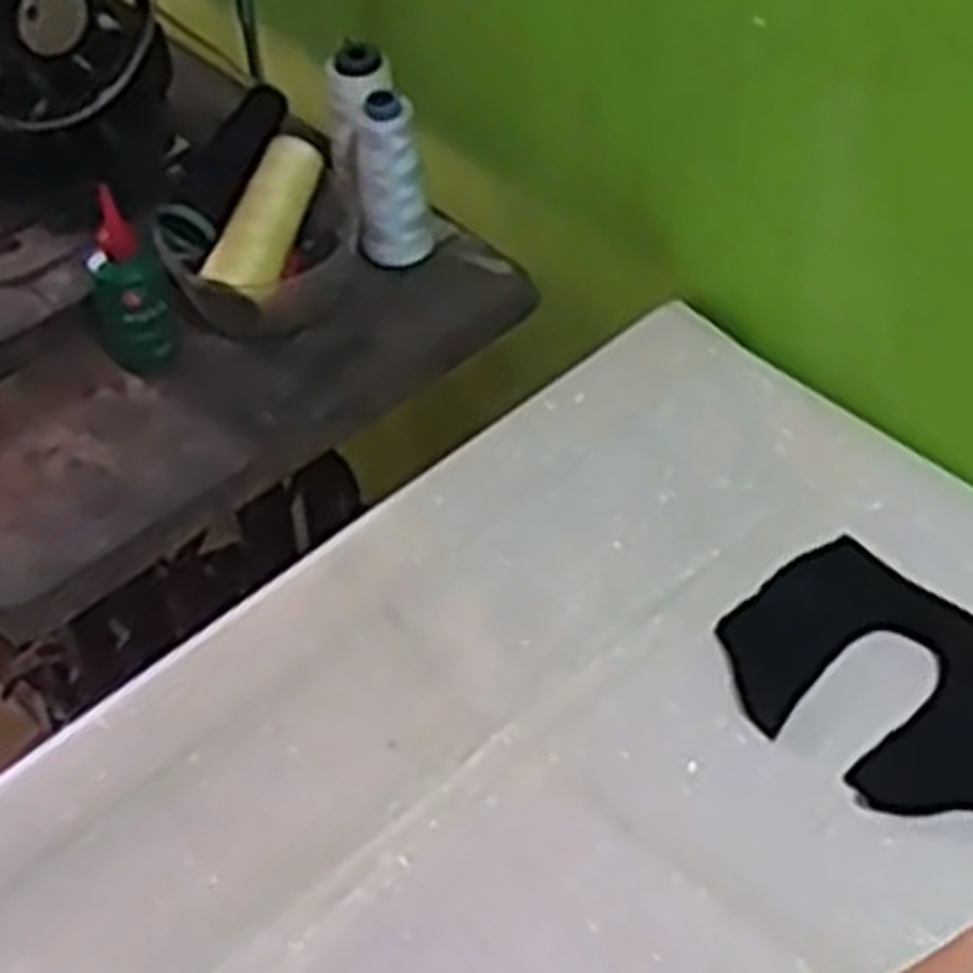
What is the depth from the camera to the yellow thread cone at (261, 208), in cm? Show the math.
Edges: (313, 142), (230, 293)
Physical size parallel to the image plane ≈ 10.4 cm
Size in the image = sqrt((313 - 230)^2 + (293 - 142)^2) = 172 px
Focal length ≈ 1570 px
Depth = focal length * physical size / size in the image = 1570 * 10.4 / 172 = 94.9 cm
